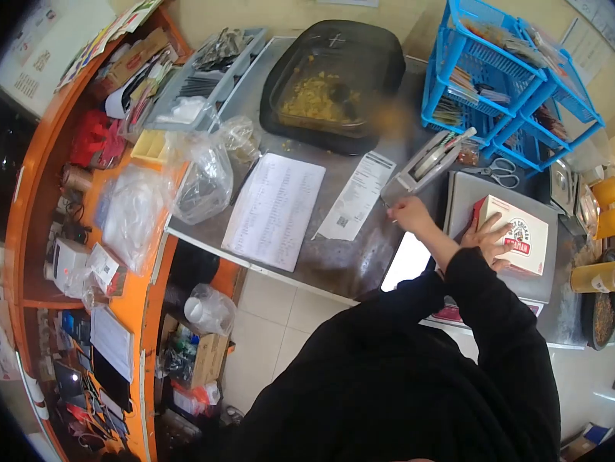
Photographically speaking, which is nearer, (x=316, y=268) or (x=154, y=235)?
(x=316, y=268)

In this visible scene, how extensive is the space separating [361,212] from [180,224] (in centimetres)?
46.8

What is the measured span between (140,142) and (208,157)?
1.346 feet

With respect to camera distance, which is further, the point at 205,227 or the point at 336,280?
the point at 205,227

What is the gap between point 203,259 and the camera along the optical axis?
1229 millimetres

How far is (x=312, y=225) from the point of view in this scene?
20.56 inches

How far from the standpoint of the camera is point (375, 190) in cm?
51.6

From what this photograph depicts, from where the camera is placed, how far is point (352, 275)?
490 mm

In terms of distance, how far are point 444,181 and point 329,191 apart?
0.271 meters

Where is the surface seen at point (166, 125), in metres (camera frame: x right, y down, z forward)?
(-0.398, -0.291, 0.531)

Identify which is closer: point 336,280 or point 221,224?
point 336,280

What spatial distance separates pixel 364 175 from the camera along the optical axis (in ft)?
1.720

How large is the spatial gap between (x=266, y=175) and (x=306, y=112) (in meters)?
0.196

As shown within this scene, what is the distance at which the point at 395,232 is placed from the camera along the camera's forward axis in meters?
0.491

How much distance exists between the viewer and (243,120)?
47.9cm

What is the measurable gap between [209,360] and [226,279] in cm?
43.9

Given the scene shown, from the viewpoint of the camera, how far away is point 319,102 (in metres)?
0.573

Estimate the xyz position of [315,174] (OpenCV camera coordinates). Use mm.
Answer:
(18, -131, 540)

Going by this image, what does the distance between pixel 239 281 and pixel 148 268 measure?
2.159 feet

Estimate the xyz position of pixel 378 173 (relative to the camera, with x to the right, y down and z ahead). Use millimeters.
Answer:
(162, -133, 521)

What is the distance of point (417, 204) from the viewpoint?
355 millimetres
